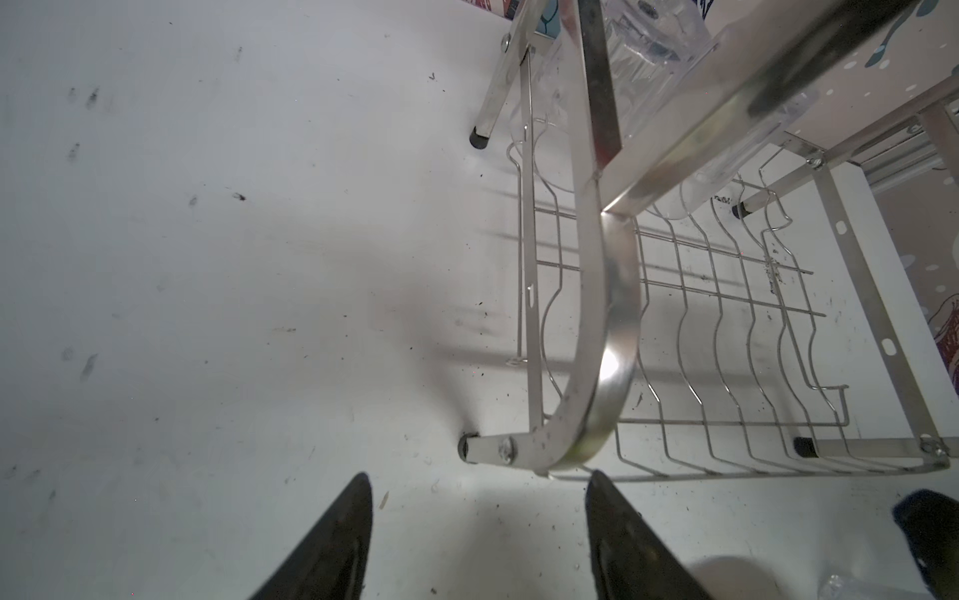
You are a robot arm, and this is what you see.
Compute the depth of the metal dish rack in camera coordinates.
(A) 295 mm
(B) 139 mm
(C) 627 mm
A
